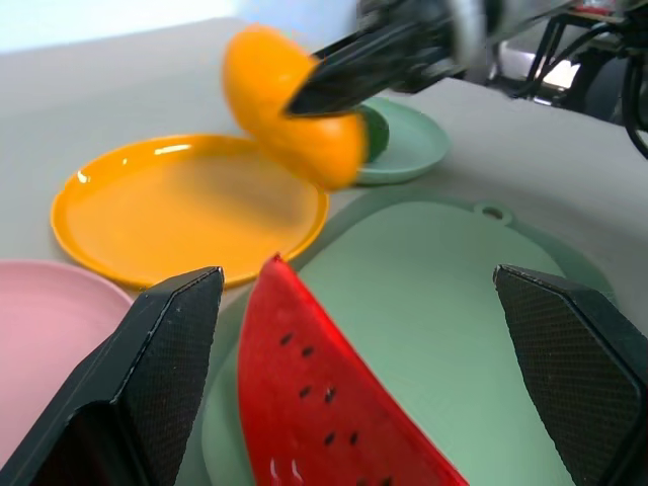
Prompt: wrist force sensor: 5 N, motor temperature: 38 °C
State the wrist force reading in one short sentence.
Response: The wrist force sensor reads 5 N.

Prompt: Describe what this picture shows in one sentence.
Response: A robot gripper's jaws frame a toy-like watermelon slice on a green mat, with pink, orange and green plates nearby and another dark gripper holding an orange object in the background.

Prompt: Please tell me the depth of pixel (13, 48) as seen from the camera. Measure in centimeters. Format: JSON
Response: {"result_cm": 56.2}

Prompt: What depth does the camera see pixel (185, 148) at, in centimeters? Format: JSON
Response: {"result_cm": 36.4}

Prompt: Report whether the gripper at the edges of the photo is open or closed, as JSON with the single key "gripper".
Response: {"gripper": "open"}

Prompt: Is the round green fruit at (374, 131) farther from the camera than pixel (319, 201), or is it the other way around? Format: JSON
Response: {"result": "round green fruit at (374, 131)"}

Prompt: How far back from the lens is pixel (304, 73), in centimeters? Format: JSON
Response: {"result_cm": 20.8}

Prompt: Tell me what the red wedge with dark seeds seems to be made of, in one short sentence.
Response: It seems to be made of shiny plastic.

